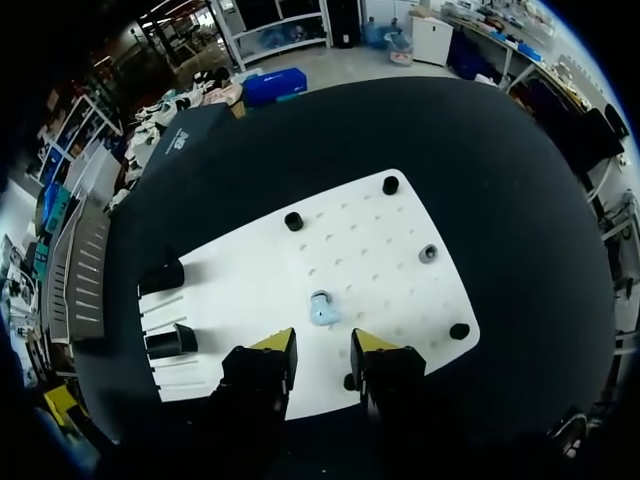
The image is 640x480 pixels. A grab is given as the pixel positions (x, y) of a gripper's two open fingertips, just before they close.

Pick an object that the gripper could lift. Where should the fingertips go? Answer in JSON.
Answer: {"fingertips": [[186, 299], [210, 377]]}

